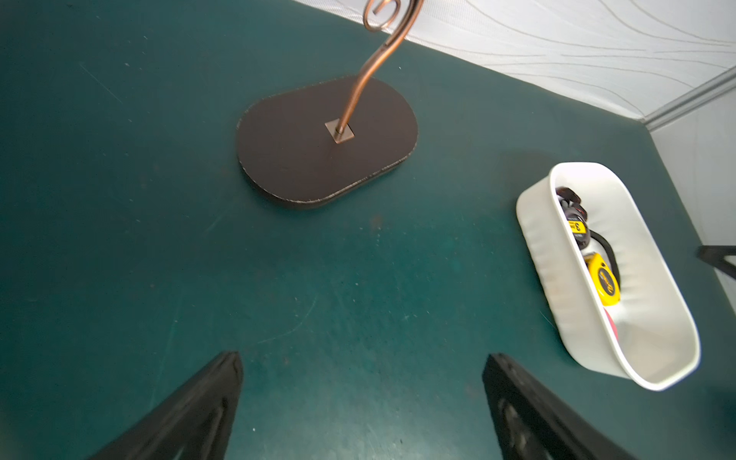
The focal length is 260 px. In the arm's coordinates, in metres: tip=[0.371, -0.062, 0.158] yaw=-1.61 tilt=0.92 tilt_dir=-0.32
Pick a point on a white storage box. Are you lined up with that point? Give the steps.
White storage box: at (653, 355)
Where the gripper would land if lowered vertically: (309, 353)
Offset right in the picture ≈ 0.403 m
Offset up in the picture ≈ -0.010 m
Picture right, in the arm's axes = (cos(yaw), sin(yaw)) = (cos(-1.61), sin(-1.61)) = (-0.039, -0.999)
Picture up, in the arm's axes = (-sin(yaw), cos(yaw)) = (0.999, -0.039)
Move = offset right × picture right + offset up × picture up = 0.403 × (-0.039, -0.999) + (-0.010) × (0.999, -0.039) = (-0.026, -0.402) m
New position = tip + move = (0.371, -0.062) + (-0.026, -0.402) = (0.345, -0.464) m
Distance to move = √((-0.026)² + (-0.402)²) = 0.403 m
Lined up (within 0.02 m)? 0.403 ≥ 0.02, so no
